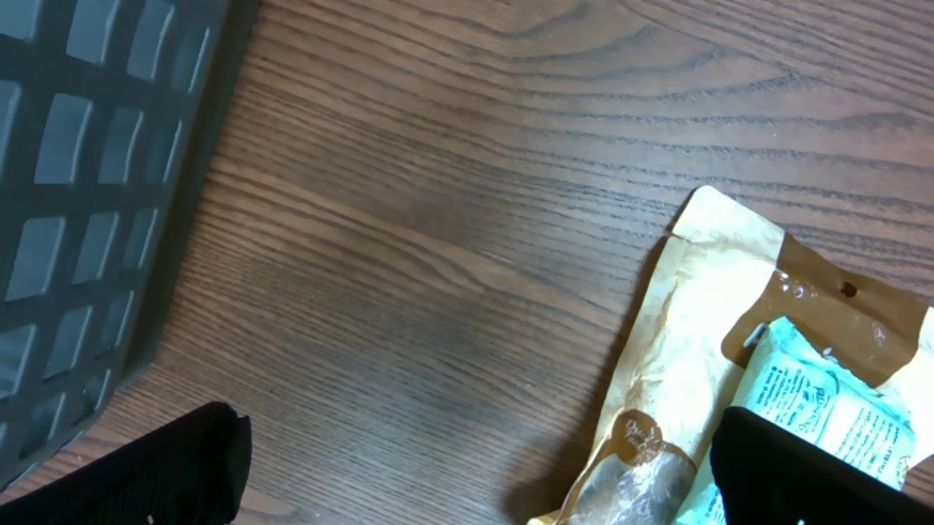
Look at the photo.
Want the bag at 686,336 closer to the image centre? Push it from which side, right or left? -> right
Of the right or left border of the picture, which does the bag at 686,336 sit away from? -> left
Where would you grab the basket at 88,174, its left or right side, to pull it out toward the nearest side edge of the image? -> left
